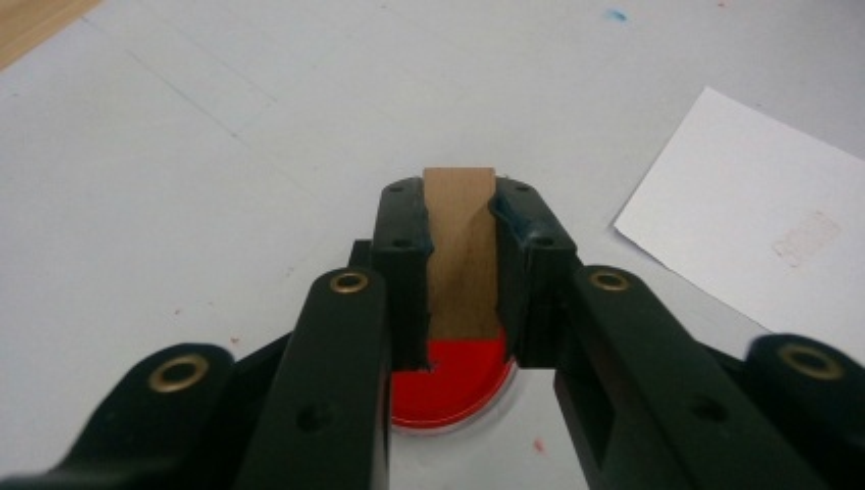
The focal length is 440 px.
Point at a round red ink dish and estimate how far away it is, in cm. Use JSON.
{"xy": [443, 397], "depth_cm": 16.9}
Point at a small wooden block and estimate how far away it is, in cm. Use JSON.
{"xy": [458, 188], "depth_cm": 9.9}
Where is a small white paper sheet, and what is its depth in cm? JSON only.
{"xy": [743, 211], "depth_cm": 20.5}
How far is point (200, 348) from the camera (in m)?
0.065
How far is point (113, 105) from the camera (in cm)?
25.2
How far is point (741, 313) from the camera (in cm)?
18.8
